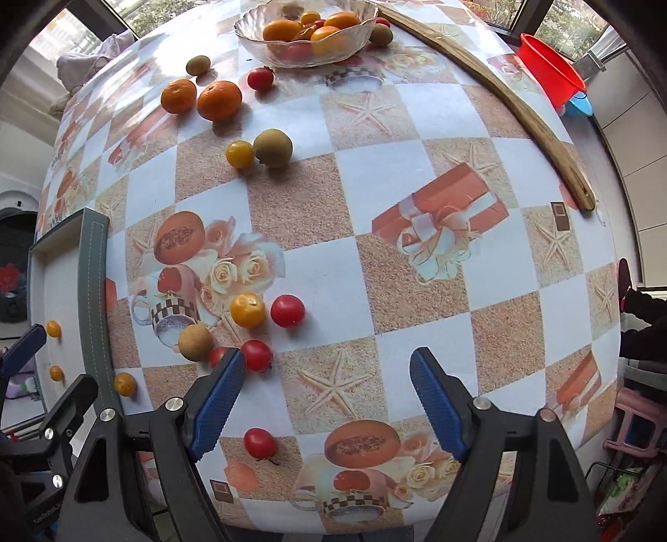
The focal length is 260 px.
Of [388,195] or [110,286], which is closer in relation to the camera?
[388,195]

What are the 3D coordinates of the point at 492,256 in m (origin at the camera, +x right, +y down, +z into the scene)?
(0.115, -0.020, 0.151)

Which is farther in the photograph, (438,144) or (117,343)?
(117,343)

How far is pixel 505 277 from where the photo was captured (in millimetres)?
149

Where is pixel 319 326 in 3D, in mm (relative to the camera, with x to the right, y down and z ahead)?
(-5, 26, 161)

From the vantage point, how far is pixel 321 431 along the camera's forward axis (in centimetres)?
15.7

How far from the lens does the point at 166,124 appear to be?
0.603 ft

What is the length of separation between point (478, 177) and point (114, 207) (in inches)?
13.02

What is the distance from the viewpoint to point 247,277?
0.166m

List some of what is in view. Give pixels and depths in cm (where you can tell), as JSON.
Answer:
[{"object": "red tomato", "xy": [261, 442], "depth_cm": 14.3}, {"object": "red basin", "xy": [550, 71]}]

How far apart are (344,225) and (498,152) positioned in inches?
5.69

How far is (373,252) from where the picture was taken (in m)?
0.159

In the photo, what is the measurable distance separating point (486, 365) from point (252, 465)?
0.191m

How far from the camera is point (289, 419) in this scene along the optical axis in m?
0.159

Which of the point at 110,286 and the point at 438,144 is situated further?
the point at 110,286

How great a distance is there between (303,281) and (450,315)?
0.098 m

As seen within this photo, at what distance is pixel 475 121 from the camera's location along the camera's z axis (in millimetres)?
155

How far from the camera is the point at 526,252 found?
0.147 metres
